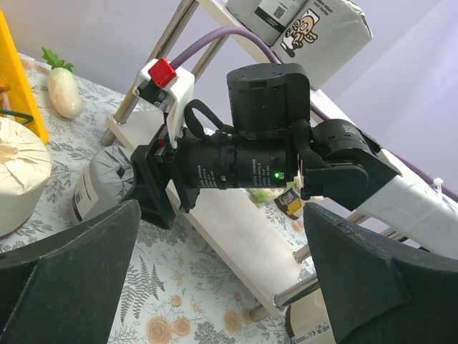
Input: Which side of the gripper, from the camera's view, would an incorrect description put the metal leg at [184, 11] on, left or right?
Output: right
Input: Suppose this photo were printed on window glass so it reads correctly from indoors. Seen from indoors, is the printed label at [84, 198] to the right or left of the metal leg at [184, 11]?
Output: left
